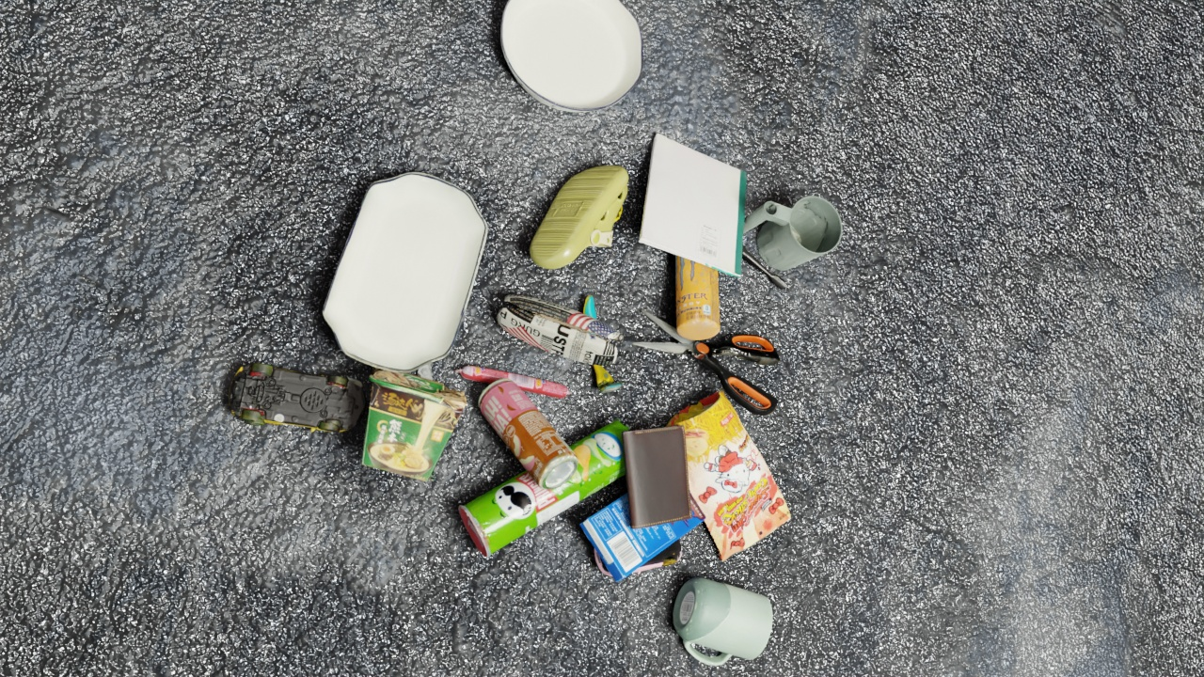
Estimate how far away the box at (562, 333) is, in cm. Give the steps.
Edges: (498, 310), (619, 351)
True size across the view ≈ 16.4 cm
Size in the image = √((619 − 498)² + (351 − 310)²) = 128 px
Focal length ≈ 860 px
Distance from the camera = focal length × true size ÷ size in the image = 860 × 16.4 ÷ 128 = 110.2 cm
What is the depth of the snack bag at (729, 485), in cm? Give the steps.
Edges: (689, 405), (760, 540)
True size across the view ≈ 20.7 cm
Size in the image = √((760 − 689)² + (540 − 405)²) = 153 px
Distance from the camera = focal length × true size ÷ size in the image = 860 × 20.7 ÷ 153 = 116.4 cm
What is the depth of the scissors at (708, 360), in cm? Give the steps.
Edges: (635, 341), (765, 415)
True size across the view ≈ 20.5 cm
Size in the image = √((765 − 635)² + (415 − 341)²) = 150 px
Distance from the camera = focal length × true size ÷ size in the image = 860 × 20.5 ÷ 150 = 117.5 cm
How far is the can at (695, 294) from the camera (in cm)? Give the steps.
Edges: (696, 262), (697, 340)
True size across the view ≈ 10.7 cm
Size in the image = √((697 − 696)² + (340 − 262)²) = 78 px
Distance from the camera = focal length × true size ÷ size in the image = 860 × 10.7 ÷ 78 = 118.0 cm
